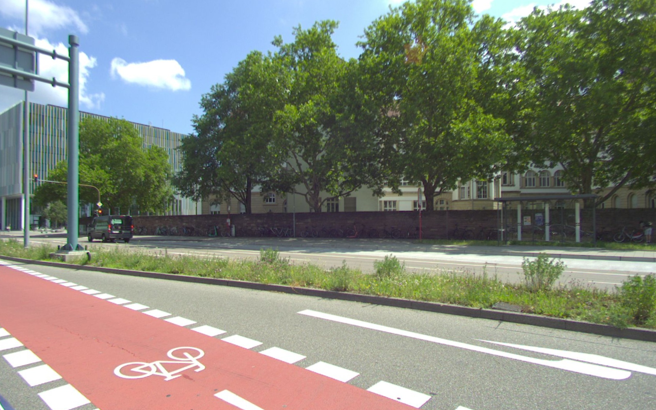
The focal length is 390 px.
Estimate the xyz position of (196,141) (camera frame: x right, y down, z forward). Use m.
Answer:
(-12.69, -5.91, 36.73)

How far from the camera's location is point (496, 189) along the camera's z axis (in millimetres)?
57684

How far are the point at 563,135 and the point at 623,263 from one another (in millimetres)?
15946

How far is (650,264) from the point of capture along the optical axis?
14.6m

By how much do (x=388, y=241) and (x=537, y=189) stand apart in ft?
149

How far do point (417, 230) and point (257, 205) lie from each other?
108 ft

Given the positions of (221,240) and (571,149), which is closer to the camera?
(571,149)

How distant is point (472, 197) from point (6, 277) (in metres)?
54.8

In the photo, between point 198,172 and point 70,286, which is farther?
point 198,172

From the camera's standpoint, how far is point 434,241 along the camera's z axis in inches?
1059

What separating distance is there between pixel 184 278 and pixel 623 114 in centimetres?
2507

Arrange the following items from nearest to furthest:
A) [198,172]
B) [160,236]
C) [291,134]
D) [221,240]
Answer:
[291,134], [221,240], [198,172], [160,236]

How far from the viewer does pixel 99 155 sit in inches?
1988

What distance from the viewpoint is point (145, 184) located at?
53021 mm

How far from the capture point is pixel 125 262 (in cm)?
1088

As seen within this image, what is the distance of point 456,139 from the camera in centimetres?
2340

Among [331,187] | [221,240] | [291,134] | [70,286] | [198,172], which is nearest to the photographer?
[70,286]

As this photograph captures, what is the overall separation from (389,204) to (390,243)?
37.3 meters

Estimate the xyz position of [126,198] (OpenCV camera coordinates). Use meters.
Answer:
(-32.03, -1.06, 59.75)

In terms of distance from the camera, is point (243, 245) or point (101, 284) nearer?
point (101, 284)

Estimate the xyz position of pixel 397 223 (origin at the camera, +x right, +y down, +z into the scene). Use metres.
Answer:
(5.56, 1.48, 31.55)

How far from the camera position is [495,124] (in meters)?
22.9

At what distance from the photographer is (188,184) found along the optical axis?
36925mm
